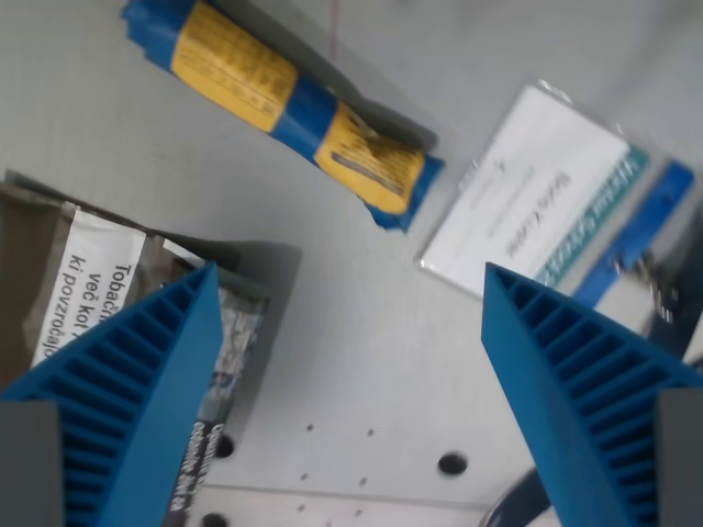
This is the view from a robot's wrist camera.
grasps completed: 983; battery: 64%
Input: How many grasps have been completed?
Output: 983 grasps
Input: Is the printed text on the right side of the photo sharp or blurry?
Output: blurry
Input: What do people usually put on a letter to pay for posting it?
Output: a postage stamp
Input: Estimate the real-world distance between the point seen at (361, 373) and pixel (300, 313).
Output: 2.0 inches
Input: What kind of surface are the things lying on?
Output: a smooth grey surface with holes
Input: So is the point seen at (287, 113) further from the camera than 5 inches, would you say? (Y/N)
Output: Y
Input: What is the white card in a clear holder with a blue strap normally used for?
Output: showing who someone is
